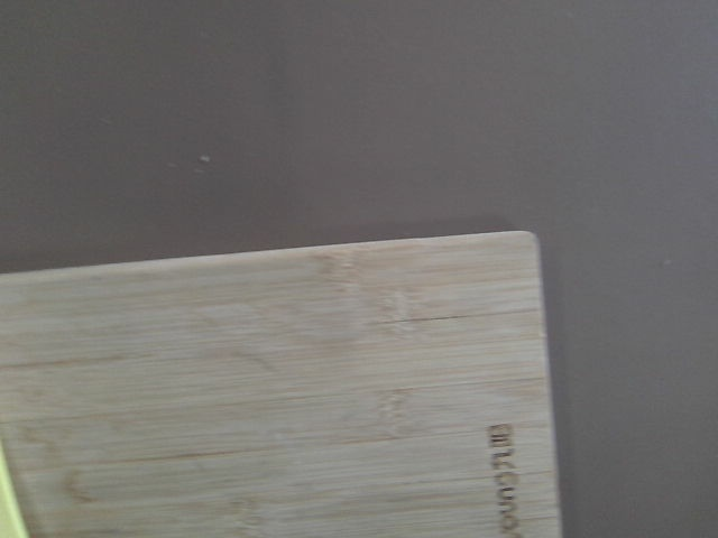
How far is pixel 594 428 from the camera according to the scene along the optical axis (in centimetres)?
26.3

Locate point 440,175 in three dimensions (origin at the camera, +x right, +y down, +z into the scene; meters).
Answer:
(0.038, -0.045, 0.245)

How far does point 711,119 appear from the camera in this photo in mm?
241

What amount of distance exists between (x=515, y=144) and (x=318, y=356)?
5.31 inches

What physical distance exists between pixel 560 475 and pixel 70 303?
0.822 ft

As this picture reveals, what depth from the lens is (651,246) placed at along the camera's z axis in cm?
25.0

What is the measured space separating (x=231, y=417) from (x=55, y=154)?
0.15 metres

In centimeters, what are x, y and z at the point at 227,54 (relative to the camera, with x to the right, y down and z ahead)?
(-6.0, -9.9, 23.7)

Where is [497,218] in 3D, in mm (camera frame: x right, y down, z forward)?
(65, -26, 248)

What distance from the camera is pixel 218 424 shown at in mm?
244

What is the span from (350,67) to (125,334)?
0.16m

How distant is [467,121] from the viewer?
24.1cm

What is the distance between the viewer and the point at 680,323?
256 mm

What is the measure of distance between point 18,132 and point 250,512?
20.9cm

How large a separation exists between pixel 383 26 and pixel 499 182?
8.9 cm

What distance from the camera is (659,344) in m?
0.26

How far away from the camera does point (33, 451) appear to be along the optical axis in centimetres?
24.5

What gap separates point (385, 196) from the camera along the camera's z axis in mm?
246
